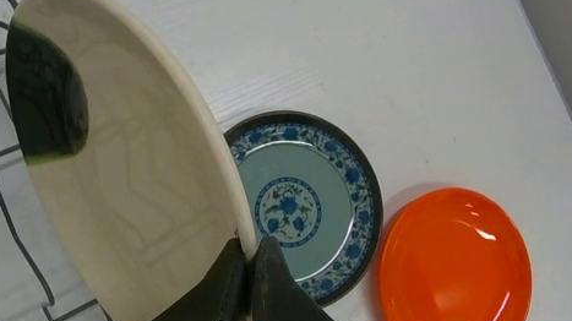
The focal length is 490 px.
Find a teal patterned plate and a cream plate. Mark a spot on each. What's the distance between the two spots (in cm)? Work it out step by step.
Teal patterned plate: at (309, 179), depth: about 38.2 cm
Cream plate: at (135, 175), depth: about 19.2 cm
Offset across the image: about 8.4 cm
Depth offset = 38.2 - 19.2 = 19.0 cm
Distance = sqrt(offset across the image^2 + depth offset^2) = sqrt(8.4^2 + 19.0^2) = 20.8 cm
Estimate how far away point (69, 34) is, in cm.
17.4
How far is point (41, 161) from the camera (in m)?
0.219
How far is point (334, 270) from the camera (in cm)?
37.6
